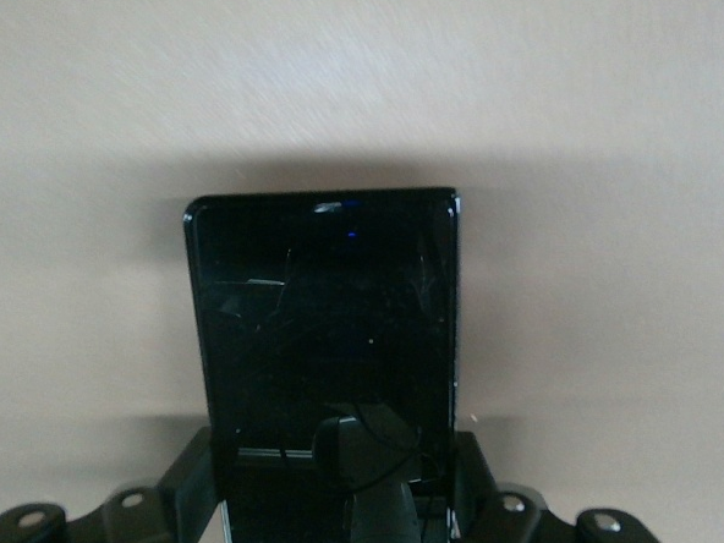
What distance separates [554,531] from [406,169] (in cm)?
9.7

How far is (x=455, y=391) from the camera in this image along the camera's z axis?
0.420 feet

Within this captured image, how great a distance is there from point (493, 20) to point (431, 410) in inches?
4.14

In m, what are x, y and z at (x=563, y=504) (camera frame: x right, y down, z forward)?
(0.070, 0.081, 0.161)

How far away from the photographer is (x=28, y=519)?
0.104m

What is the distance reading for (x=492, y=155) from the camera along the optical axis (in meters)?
0.132

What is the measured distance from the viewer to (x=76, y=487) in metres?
0.159

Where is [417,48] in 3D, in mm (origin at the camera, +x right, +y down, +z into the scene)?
(15, -59, 125)

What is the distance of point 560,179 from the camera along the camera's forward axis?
134 mm

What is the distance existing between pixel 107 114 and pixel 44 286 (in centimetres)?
5.5

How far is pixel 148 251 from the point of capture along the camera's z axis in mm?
139

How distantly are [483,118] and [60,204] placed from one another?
12.2 centimetres

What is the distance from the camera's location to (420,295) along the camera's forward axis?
12.1 centimetres

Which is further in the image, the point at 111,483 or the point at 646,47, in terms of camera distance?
the point at 111,483

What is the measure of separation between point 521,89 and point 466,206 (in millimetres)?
34

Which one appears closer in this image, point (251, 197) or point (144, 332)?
point (251, 197)

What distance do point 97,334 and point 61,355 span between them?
14mm

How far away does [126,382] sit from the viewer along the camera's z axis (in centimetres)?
14.9

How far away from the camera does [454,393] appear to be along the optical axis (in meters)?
0.128

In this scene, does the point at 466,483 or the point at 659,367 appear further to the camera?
the point at 659,367

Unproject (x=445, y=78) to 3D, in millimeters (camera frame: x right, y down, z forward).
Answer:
(23, -52, 127)
